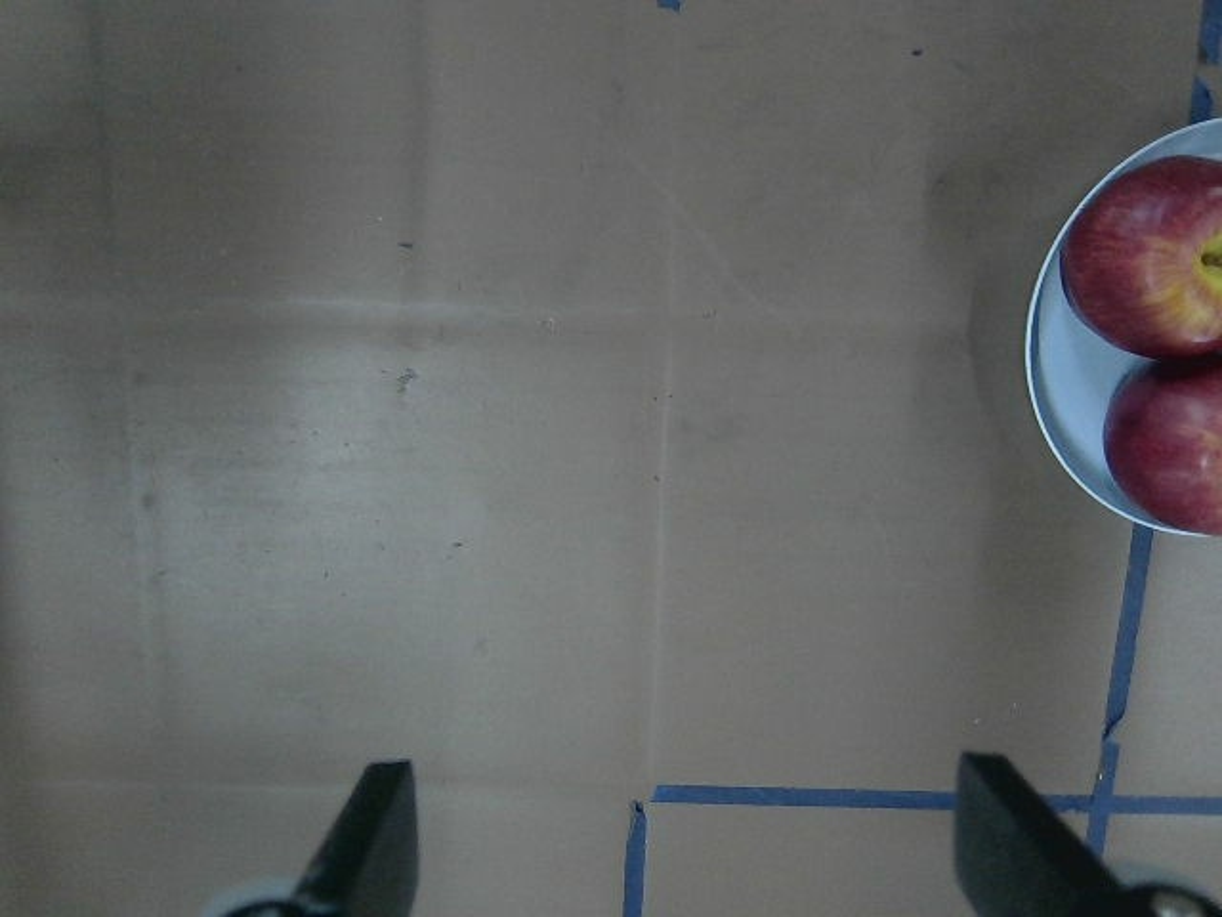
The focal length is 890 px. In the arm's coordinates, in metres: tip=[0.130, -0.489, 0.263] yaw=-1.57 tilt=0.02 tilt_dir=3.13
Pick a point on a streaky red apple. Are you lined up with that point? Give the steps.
Streaky red apple: pixel (1142, 243)
Where the gripper would land: (645, 515)
Offset right in the image: about 0.185 m
Offset up in the image: about 0.112 m
Image right, in the arm's axes = (cos(yaw), sin(yaw)) = (cos(-1.57), sin(-1.57)) = (0.001, -1.000)
Image up, in the arm's axes = (-sin(yaw), cos(yaw)) = (1.000, 0.001)
Move = offset right * image right + offset up * image up = 0.185 * (0.001, -1.000) + 0.112 * (1.000, 0.001) = (0.112, -0.185) m
New position = tip + move = (0.130, -0.489) + (0.112, -0.185) = (0.242, -0.674) m
Length of the move = sqrt(0.112^2 + (-0.185)^2) = 0.216 m
Lined up (within 0.02 m)? 0.216 >= 0.02, so no
